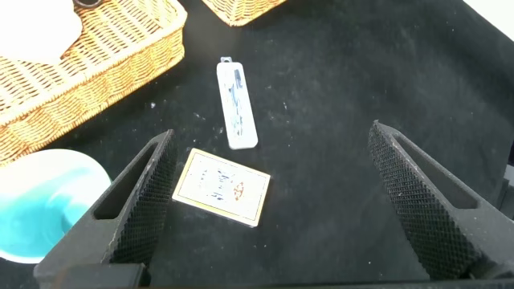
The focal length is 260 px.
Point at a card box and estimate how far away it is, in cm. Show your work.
Location: (221, 186)
Edges: (181, 173), (263, 201)
Apparent size = √((263 − 181)² + (201 − 173)²) = 87 px
Actual size ≈ 9.7 cm
Depth = focal length × actual size ÷ apparent size = 260 × 9.7 ÷ 87 = 29.0 cm
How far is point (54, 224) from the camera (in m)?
0.245
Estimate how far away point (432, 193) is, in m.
0.079
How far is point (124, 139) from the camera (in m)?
0.300
